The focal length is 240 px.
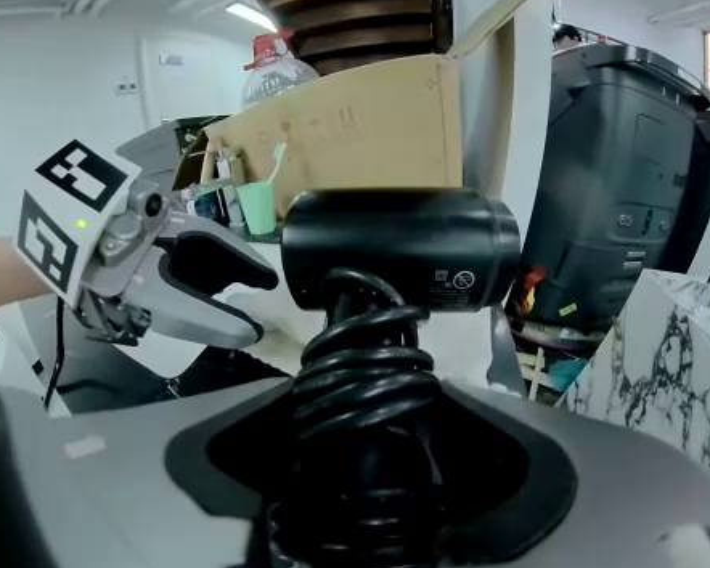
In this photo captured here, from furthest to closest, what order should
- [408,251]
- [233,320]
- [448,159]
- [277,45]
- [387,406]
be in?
[277,45] > [448,159] > [233,320] > [408,251] > [387,406]

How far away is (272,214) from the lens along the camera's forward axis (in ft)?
1.474

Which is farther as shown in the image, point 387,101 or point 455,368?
point 387,101

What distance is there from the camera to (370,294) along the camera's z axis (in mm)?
109

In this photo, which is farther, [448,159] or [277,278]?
[448,159]

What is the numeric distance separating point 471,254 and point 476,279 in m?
0.014

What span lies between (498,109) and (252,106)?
62.2 centimetres

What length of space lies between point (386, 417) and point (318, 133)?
435mm

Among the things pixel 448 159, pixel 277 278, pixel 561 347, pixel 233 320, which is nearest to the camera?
pixel 233 320

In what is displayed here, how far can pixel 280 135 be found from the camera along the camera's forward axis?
1.309 ft

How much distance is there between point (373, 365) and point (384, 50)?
8.378 ft

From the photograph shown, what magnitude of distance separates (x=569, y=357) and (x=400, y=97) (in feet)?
3.107

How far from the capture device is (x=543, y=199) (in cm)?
61.9

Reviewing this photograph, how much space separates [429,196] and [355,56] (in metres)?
2.538

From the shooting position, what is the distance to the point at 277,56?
0.475 meters

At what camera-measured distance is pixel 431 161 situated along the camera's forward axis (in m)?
0.356

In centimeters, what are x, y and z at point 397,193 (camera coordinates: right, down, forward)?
(2.2, -4.6, 11.7)

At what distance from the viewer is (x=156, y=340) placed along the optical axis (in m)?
0.232

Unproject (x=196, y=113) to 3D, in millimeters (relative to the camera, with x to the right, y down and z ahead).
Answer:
(-1845, -1905, 2108)

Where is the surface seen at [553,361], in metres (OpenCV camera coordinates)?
(0.681, 0.286, 0.680)

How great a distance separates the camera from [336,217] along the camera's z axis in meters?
0.113

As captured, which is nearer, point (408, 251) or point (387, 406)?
point (387, 406)

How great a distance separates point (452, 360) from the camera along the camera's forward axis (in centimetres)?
16.7
